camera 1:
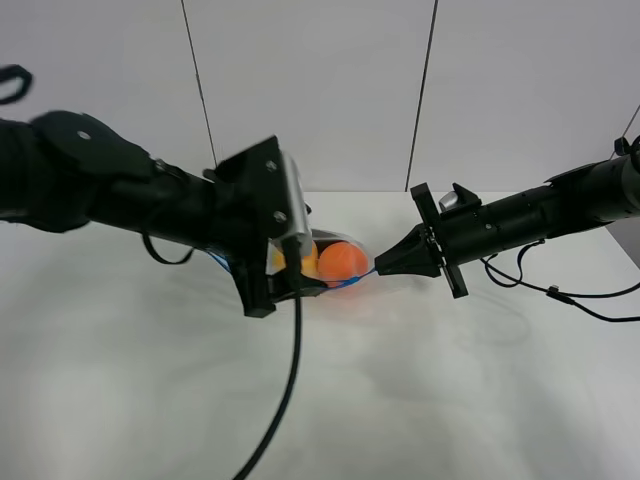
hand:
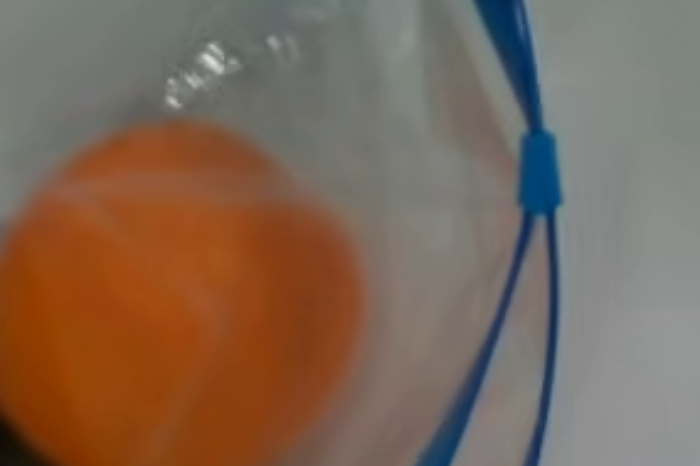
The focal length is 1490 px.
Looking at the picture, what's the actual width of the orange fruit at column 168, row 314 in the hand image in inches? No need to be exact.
Approximately 3 inches
